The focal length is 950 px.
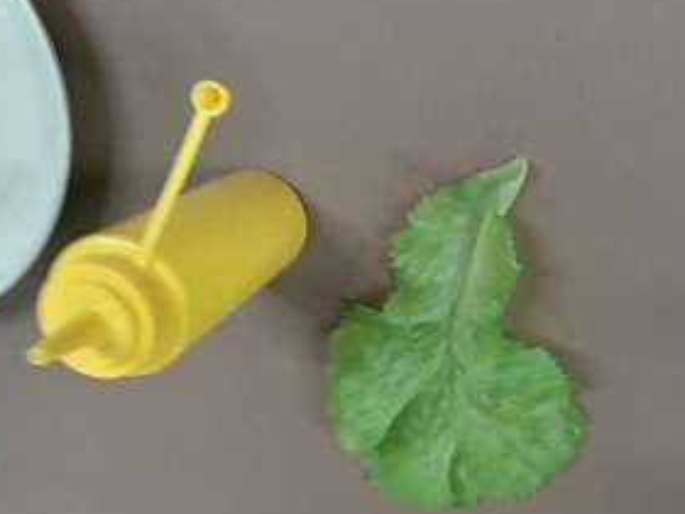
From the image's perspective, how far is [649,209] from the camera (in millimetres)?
399

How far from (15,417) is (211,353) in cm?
11.5

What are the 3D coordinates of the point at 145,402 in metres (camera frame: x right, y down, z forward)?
(-0.096, 0.073, 0.485)

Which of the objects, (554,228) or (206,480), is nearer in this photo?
(554,228)

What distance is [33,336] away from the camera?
1.608ft

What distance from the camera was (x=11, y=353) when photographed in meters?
0.496

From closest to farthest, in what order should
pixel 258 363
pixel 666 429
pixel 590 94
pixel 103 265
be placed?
pixel 103 265 < pixel 590 94 < pixel 666 429 < pixel 258 363

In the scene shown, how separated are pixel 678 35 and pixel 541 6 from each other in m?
0.057

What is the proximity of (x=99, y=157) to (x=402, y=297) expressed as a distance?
15.2cm

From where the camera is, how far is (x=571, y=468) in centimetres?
43.8

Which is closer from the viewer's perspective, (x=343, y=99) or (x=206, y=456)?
(x=343, y=99)

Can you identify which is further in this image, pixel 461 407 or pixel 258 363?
pixel 258 363

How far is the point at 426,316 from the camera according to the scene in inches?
16.54

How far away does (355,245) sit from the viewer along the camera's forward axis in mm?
437

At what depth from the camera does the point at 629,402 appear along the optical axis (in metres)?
0.422

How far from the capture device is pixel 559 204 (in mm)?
409

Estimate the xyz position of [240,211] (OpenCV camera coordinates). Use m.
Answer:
(-0.038, -0.017, 0.380)

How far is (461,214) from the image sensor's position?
0.410m

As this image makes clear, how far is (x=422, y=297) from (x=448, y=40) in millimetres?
109

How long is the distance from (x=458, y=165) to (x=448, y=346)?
80 millimetres

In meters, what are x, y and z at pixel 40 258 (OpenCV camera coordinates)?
(-0.141, 0.002, 0.477)

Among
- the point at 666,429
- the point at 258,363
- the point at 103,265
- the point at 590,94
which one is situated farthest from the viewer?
the point at 258,363

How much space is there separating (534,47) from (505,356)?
0.427ft
